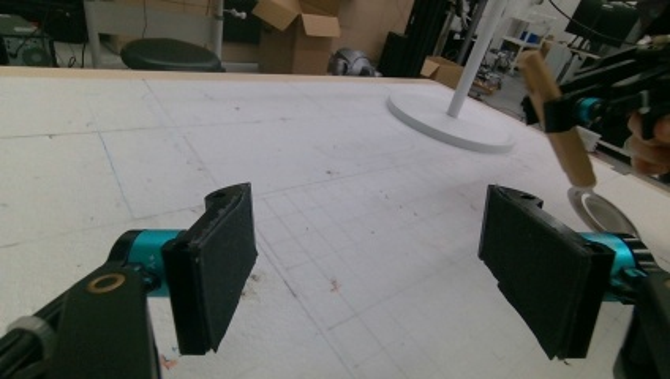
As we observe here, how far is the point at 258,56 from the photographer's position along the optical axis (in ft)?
8.586

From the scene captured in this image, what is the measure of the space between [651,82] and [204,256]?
0.981ft

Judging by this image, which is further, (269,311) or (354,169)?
(354,169)

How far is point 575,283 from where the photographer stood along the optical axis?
2.61 inches

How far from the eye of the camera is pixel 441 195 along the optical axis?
0.344m

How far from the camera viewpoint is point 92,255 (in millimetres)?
193

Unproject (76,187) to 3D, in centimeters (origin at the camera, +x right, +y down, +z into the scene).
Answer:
(-17.8, -0.2, 23.5)

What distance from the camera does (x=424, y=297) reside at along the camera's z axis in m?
0.224

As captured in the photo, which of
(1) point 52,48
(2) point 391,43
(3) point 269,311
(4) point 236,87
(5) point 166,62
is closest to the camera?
(3) point 269,311

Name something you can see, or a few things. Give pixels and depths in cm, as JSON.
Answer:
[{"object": "handle", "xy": [574, 157], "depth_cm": 25.3}]

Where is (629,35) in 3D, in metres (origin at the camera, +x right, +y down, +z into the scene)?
(2.411, -1.261, 2.790)

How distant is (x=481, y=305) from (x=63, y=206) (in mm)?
280

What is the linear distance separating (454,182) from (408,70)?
1.605 meters

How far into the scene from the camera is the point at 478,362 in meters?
0.192

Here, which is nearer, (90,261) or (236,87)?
(90,261)

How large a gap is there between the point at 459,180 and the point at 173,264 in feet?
1.173

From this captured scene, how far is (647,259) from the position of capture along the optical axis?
0.234 ft

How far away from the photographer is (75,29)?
1.672m
